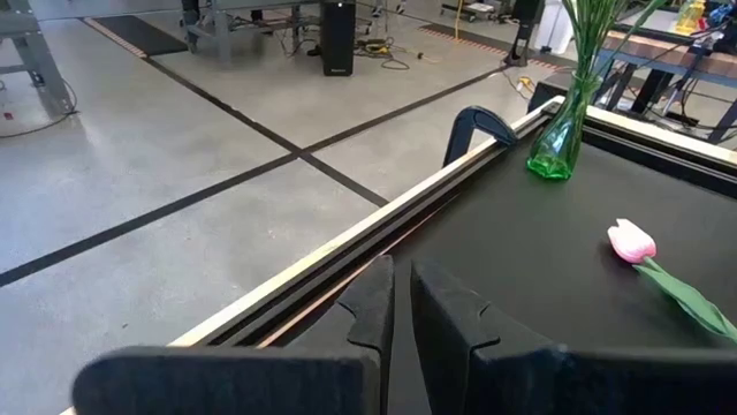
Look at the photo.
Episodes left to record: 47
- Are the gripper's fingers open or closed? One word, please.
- Closed
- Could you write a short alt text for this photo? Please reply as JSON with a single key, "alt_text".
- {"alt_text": "A robot gripper over a dark tabletop with a tulip and a green glass vase, in a workshop with a grey floor"}
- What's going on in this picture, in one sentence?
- A black gripper points toward a dark, wood-edged table holding a pink and white tulip and a green glass vase of stems, with a workshop floor and equipment beyond.
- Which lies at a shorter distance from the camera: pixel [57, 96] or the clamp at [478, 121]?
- The clamp at [478, 121] is closer to the camera.
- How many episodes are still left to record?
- 47 episodes
